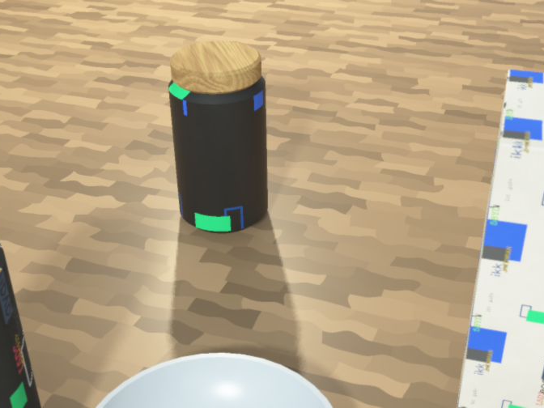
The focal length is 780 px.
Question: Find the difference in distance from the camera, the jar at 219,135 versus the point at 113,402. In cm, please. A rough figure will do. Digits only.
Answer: 13

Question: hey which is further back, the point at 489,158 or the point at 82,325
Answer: point at 489,158

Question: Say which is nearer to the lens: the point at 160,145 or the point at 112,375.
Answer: point at 112,375

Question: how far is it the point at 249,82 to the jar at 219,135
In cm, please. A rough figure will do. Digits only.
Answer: 4

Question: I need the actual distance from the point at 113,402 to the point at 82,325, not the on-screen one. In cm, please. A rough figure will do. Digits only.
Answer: 10

